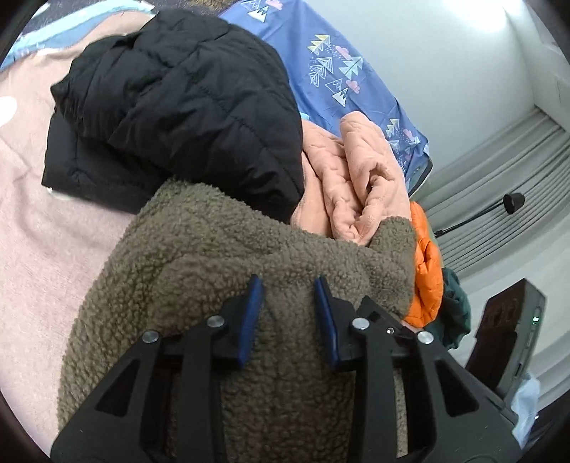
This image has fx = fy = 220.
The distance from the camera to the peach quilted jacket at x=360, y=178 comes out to 279 millimetres.
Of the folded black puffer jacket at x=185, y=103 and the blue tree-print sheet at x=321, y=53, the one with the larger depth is the blue tree-print sheet.
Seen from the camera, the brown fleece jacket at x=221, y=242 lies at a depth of 119 millimetres.
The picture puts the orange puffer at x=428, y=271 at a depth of 370 millimetres.
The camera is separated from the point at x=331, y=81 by 845 millimetres.
